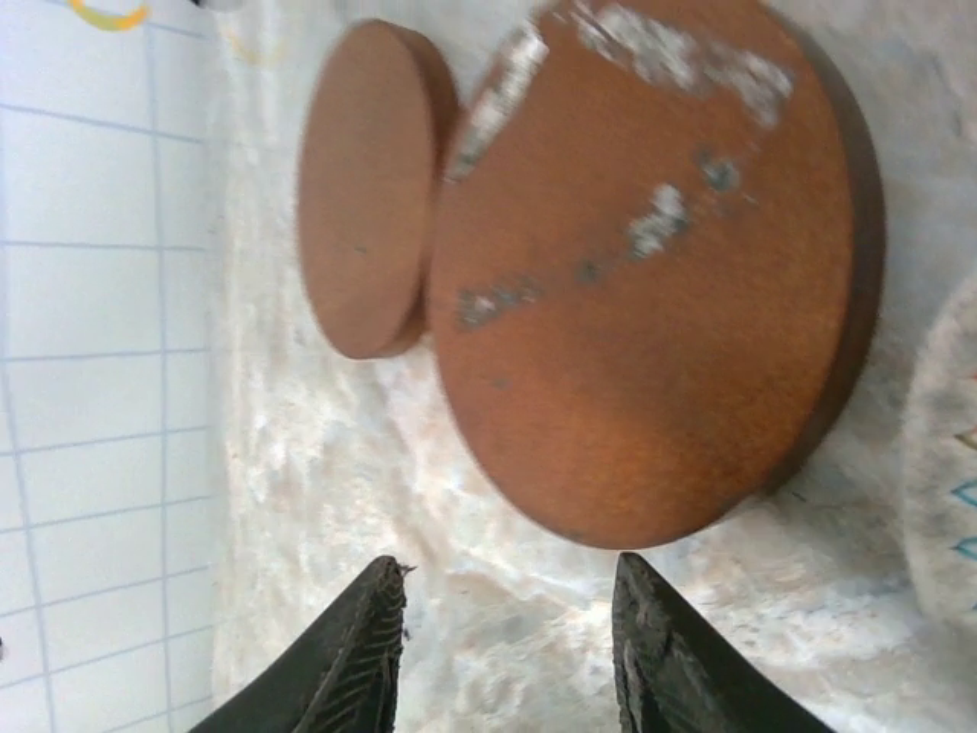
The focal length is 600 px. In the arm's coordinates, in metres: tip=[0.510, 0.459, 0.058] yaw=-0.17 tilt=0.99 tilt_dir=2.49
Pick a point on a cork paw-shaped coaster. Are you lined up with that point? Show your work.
Cork paw-shaped coaster: pixel (657, 266)
Spot straight below the gripper: (627, 548)
Error right in the image ≈ 0.007 m
Error up in the image ≈ 0.051 m
Image right, in the arm's axes = (cos(yaw), sin(yaw)) = (cos(-0.17), sin(-0.17)) = (0.986, -0.169)
Image up, in the arm's axes = (-sin(yaw), cos(yaw)) = (0.169, 0.986)
Move = error right · image right + error up · image up = 0.007 · (0.986, -0.169) + 0.051 · (0.169, 0.986) = (0.016, 0.049) m
New position = tip + move = (0.510, 0.459) + (0.016, 0.049) = (0.526, 0.508) m
Length of the move = √(0.016² + 0.049²) = 0.052 m
Lined up (within 0.02 m)? 0.052 ≥ 0.02, so no
